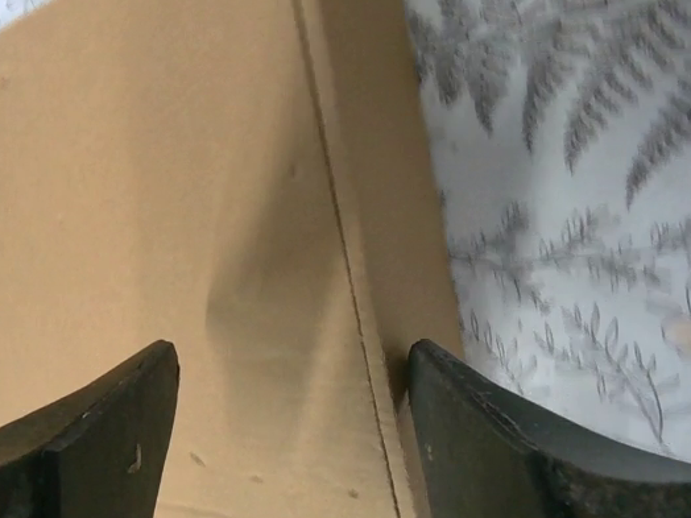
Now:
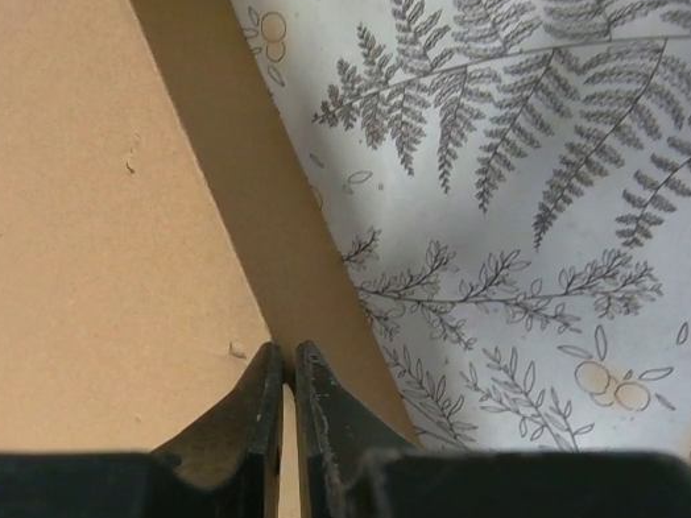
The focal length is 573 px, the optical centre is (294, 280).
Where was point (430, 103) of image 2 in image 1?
[516, 56]
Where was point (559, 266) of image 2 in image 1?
[651, 221]
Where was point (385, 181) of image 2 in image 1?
[460, 140]
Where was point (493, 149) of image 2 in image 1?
[585, 103]
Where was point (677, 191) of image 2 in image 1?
out of view
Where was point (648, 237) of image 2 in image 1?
out of view
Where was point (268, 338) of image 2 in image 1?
moved
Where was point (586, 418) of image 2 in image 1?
[670, 373]
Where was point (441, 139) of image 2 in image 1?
[526, 94]
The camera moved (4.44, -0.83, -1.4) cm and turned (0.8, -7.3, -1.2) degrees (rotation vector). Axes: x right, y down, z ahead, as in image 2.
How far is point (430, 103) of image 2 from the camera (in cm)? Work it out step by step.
Same point in image 1: (516, 56)
Lens distortion: small
Corrected for the turn = (516, 56) rotated by (-0.8, 7.3, 1.2) degrees = (608, 58)
Shift in x = 608 - 430 = 178 px
Pixels from centre = 608 - 294 = 314 px
Depth = (focal length * move right - pixels from centre * move ahead) / shift = (573 * 4.44 - 314 * (-1.4)) / 178 = (2544.12 - (-439.6)) / 178 = 2983.72 / 178 = 16.8 cm
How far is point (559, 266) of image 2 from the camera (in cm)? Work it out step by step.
Same point in image 1: (651, 221)
Lens distortion: small
Corrected for the turn = (651, 221) rotated by (-0.8, 7.3, 1.2) degrees = (762, 233)
Shift in x = 762 - 559 = 203 px
Pixels from centre = 762 - 294 = 468 px
Depth = (focal length * move right - pixels from centre * move ahead) / shift = (573 * 4.44 - 468 * (-1.4)) / 203 = (2544.12 - (-655.2)) / 203 = 3199.32 / 203 = 15.8 cm
